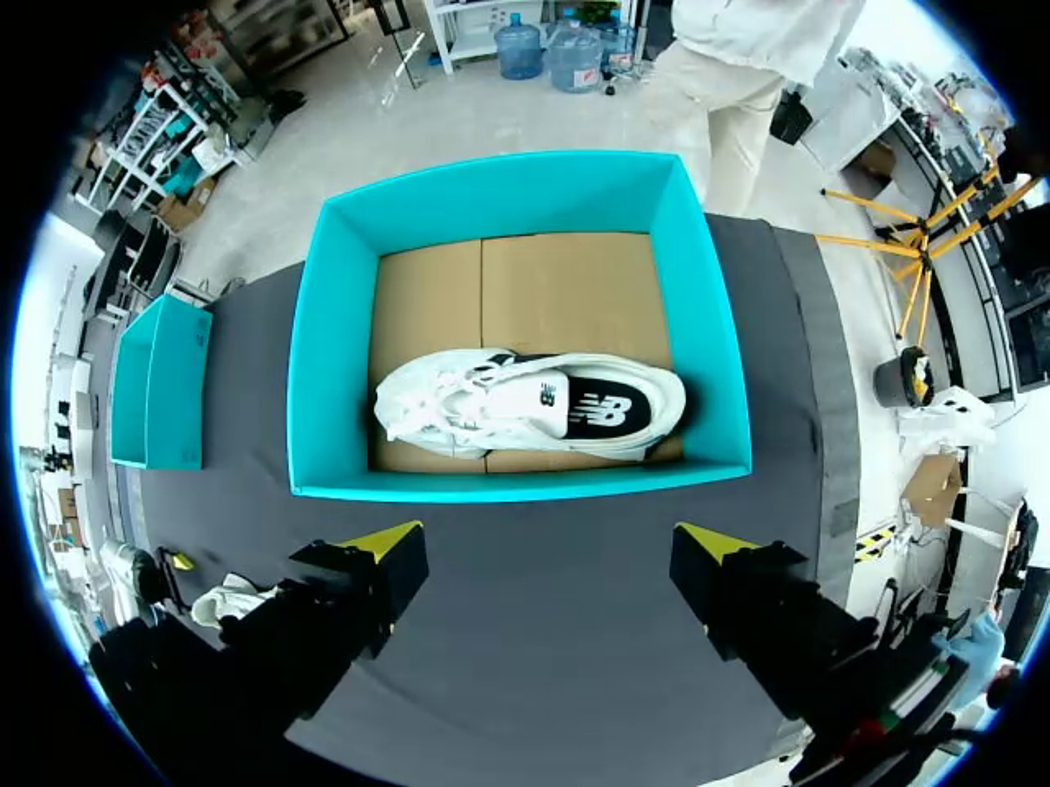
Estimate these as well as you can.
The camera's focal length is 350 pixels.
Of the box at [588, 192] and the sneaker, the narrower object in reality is the sneaker.
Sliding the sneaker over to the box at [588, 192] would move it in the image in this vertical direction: up.
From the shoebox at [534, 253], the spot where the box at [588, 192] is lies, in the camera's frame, 5.9 cm right, 4.2 cm up and 7.2 cm back.
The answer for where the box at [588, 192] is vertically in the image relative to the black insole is up.
